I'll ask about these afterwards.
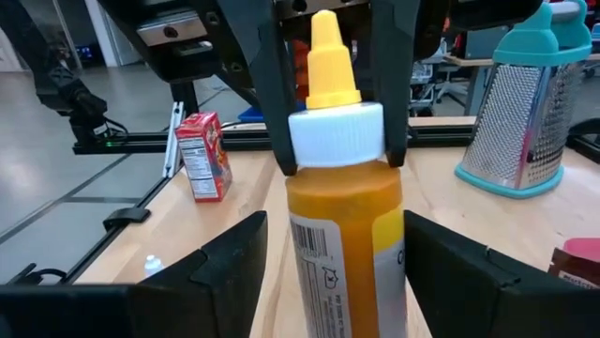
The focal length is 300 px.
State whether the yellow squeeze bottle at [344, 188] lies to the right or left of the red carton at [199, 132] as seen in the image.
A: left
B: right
B
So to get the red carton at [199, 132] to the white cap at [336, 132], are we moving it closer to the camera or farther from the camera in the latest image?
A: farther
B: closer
B
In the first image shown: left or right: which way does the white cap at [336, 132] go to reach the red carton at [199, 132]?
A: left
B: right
A
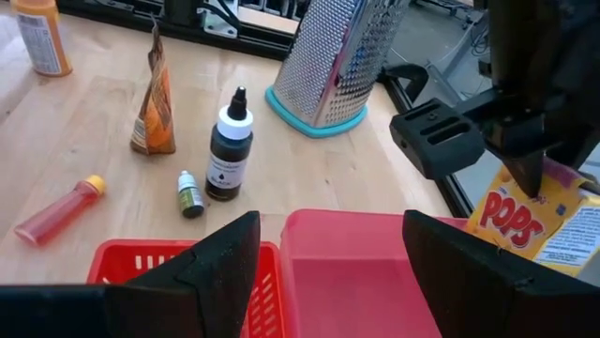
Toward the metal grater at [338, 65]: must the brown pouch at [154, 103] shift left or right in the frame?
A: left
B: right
B
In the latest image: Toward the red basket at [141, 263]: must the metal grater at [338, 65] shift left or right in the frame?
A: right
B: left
B
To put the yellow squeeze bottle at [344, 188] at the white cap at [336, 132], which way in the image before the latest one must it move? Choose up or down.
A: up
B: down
A
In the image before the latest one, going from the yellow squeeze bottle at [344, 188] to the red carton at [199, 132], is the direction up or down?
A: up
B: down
A
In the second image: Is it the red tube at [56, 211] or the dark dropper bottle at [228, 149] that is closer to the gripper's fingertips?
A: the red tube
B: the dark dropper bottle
B
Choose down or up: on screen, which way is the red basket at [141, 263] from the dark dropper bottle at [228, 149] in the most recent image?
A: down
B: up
A
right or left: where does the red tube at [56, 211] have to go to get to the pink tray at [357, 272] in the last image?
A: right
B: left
A
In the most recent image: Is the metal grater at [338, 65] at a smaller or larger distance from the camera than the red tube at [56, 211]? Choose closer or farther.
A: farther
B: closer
A
